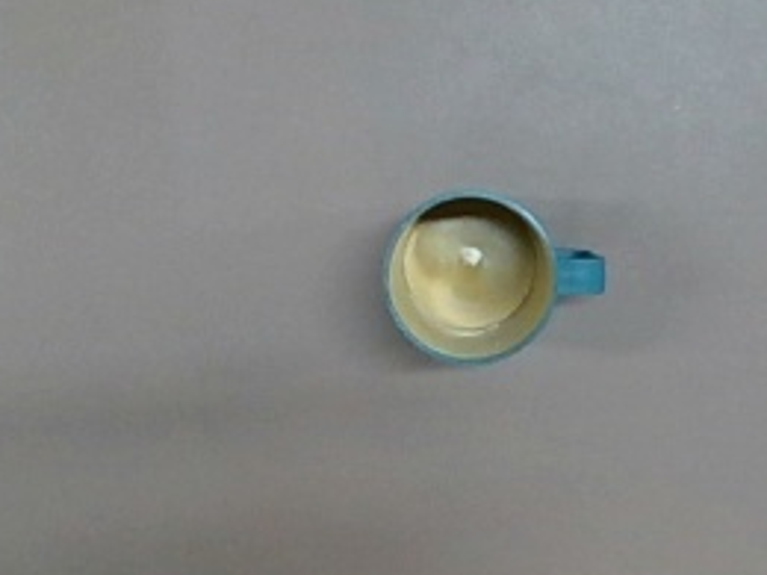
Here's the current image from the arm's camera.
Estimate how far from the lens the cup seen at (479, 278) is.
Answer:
About 62.4 cm
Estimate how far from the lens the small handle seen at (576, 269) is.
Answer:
About 59.1 cm
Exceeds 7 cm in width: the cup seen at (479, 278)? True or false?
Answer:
True
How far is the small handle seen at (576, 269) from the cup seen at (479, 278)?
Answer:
About 6.0 cm
